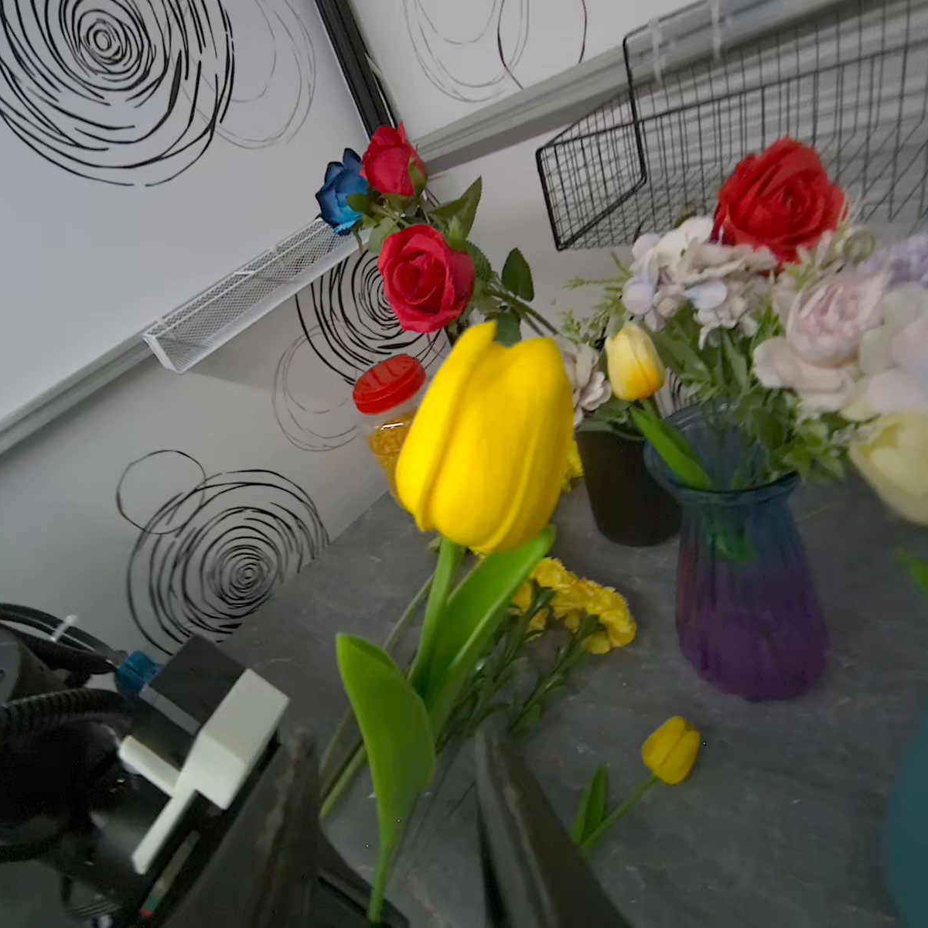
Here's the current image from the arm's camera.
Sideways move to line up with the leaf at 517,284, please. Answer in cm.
right 9.3 centimeters
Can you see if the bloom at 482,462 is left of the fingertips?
no
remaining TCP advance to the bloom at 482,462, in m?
about 0.030 meters
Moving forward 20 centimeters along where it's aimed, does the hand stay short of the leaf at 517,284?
yes
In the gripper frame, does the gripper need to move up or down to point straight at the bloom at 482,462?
up
